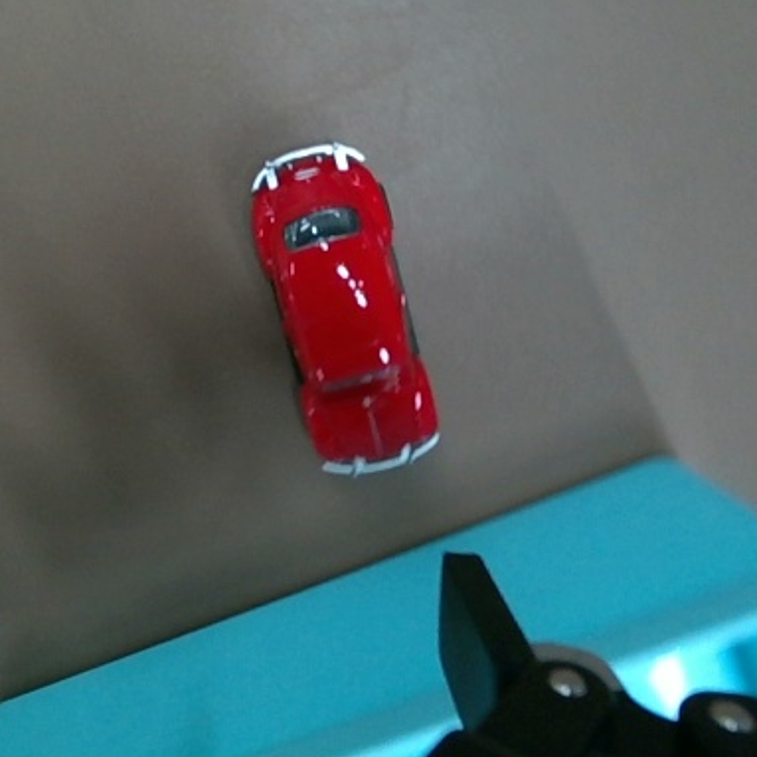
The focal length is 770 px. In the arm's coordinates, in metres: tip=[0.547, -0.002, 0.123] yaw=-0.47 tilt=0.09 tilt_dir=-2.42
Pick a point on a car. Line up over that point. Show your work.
Car: at (319, 206)
Spot straight below the gripper: (252, 388)
Gap right in the picture ≈ 0.023 m
Gap up in the picture ≈ 0.069 m
Picture right, in the arm's axes = (cos(yaw), sin(yaw)) = (cos(-0.47), sin(-0.47)) = (0.892, -0.453)
Picture up, in the arm's axes = (-sin(yaw), cos(yaw)) = (0.453, 0.892)
Move = gap right × picture right + gap up × picture up = 0.023 × (0.892, -0.453) + 0.069 × (0.453, 0.892) = (0.052, 0.051) m
Goal = tip + move = (0.547, -0.002) + (0.052, 0.051) = (0.599, 0.049) m
Length of the move = √(0.052² + 0.051²) = 0.073 m
Already lined up (within 0.02 m)? 0.073 ≥ 0.02, so no
